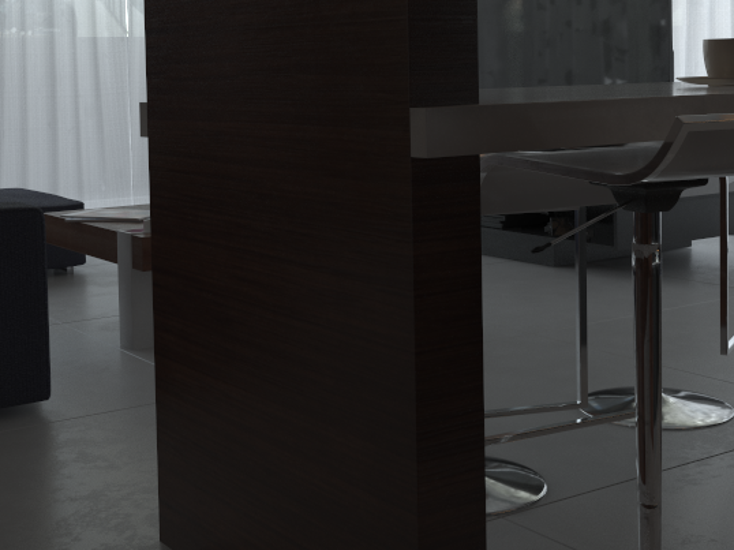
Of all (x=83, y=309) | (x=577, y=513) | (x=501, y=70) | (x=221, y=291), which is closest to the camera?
(x=221, y=291)

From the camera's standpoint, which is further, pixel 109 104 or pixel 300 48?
pixel 109 104

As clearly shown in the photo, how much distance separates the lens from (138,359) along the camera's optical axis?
11.3ft

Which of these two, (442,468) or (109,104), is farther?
(109,104)

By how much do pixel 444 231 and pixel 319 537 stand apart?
19.3 inches

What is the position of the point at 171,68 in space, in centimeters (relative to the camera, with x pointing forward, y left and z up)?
(192, 32, 33)

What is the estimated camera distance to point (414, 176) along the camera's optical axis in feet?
4.74

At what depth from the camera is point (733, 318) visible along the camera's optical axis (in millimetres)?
3896

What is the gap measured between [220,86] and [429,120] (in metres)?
0.50

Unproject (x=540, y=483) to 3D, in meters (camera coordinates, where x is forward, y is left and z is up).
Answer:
(2.40, -0.33, -0.39)

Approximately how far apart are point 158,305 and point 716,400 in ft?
4.91

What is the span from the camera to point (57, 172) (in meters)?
6.23

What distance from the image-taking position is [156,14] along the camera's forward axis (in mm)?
1948

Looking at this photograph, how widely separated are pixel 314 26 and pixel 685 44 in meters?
4.84

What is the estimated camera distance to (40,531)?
218 cm

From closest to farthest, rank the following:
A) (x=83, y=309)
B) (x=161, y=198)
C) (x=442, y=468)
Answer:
(x=442, y=468) → (x=161, y=198) → (x=83, y=309)

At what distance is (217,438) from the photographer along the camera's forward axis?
1922mm

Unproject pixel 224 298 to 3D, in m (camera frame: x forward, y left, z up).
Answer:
(1.86, 0.22, -0.04)

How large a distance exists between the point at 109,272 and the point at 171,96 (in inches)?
122

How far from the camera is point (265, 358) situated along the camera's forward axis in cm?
177

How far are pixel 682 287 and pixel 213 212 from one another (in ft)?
9.59

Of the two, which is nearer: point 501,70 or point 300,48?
point 300,48

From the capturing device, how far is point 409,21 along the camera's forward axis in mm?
1413
